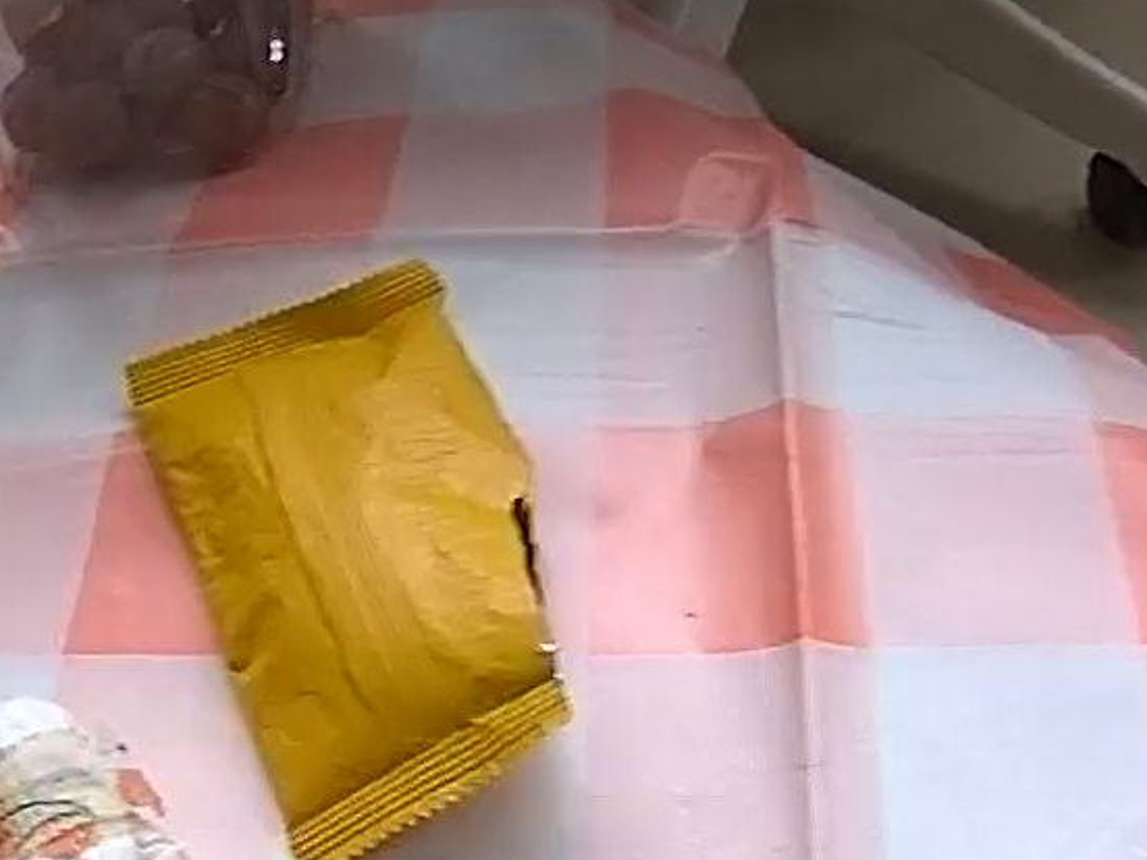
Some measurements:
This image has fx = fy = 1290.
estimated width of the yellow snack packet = 66 mm.
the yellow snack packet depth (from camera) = 247 mm.
